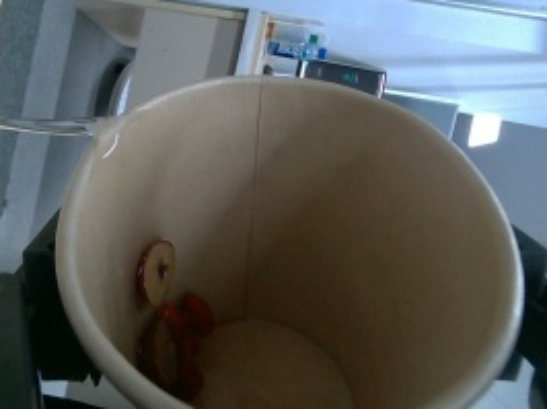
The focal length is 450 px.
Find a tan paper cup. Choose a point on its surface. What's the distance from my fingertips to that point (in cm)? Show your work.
Where the fingertips would meet: at (260, 198), depth ≈ 11.2 cm
Tan paper cup: at (327, 214), depth ≈ 11.8 cm
Ahead = object depth - fingertip depth = 11.8 - 11.2 = 0.6 cm
Right of the fingertips ≈ 1.8 cm
Down from the fingertips ≈ 0.5 cm
Total distance = sqrt(ahead^2 + right^2 + down^2) = sqrt(0.6^2 + 1.8^2 + 0.5^2) = 2.0 cm
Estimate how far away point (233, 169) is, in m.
0.115
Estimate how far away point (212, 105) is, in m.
0.099
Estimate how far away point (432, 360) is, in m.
0.080
